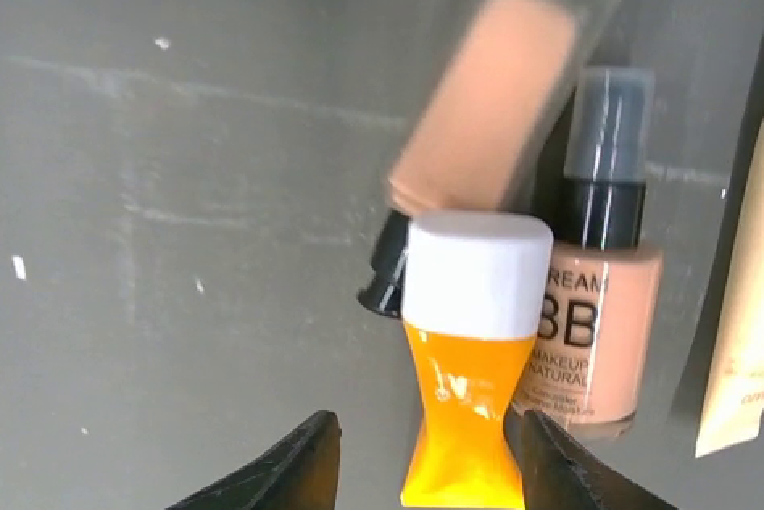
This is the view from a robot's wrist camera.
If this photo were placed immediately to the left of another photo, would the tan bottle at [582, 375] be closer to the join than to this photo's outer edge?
yes
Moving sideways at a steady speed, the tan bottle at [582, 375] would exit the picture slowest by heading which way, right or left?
left
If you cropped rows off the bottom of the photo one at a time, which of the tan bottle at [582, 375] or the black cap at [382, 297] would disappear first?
the tan bottle
